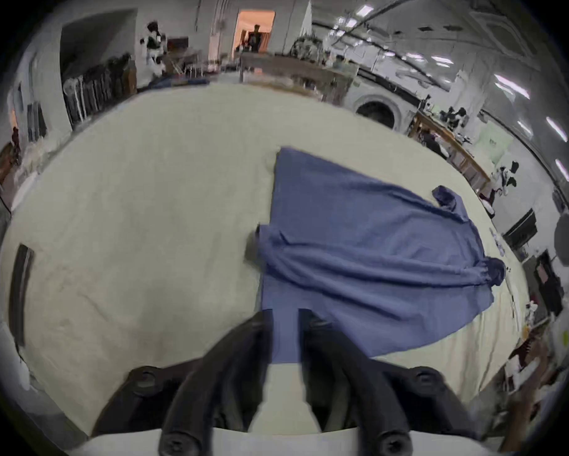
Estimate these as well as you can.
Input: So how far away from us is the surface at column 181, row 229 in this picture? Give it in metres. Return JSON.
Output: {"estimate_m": 0.176}
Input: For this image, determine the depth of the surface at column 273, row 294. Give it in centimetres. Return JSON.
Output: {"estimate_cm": 16.3}
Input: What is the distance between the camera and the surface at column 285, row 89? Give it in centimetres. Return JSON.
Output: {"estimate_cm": 127.7}
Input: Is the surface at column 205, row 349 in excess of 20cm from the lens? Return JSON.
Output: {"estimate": false}
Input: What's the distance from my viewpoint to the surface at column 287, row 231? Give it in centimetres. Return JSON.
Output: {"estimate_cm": 20.6}
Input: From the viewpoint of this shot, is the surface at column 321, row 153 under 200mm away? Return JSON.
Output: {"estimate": false}
